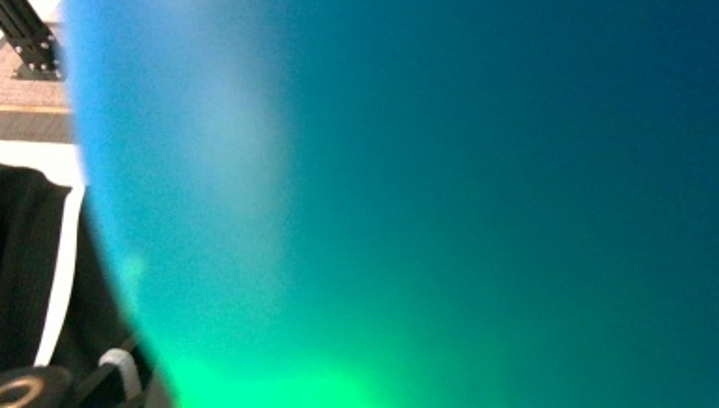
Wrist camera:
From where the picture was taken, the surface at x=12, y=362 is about 0.9 ft away.
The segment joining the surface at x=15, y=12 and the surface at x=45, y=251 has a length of 6.0 ft.
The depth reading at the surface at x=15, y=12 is 5.2 ft.
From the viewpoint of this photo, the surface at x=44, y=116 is 4.9 ft away.
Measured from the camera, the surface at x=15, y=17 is 5.2 ft away.
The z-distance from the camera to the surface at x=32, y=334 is 0.9 ft.
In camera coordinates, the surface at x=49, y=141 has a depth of 4.7 ft.
